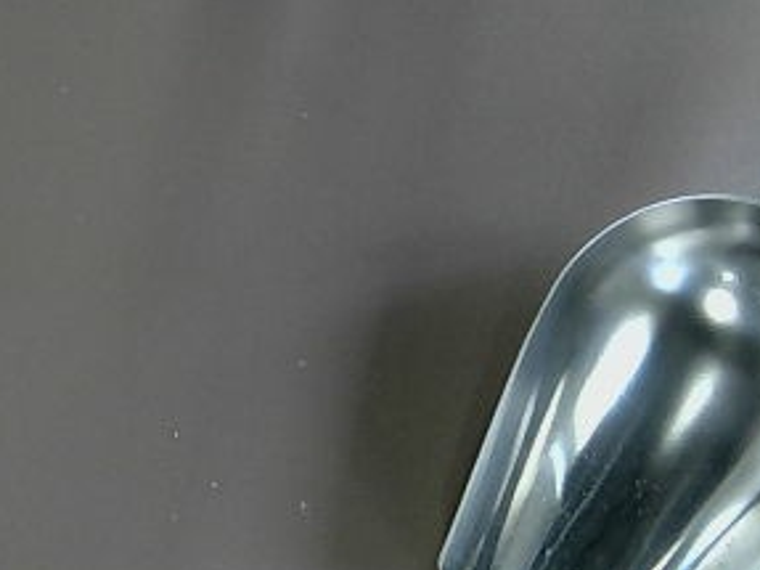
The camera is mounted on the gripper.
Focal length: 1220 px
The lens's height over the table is 369 millimeters.
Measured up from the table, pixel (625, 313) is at 25 millimeters.
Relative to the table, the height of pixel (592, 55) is 0 millimeters.
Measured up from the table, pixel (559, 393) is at 27 millimeters.
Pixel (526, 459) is 24 millimeters above the table.
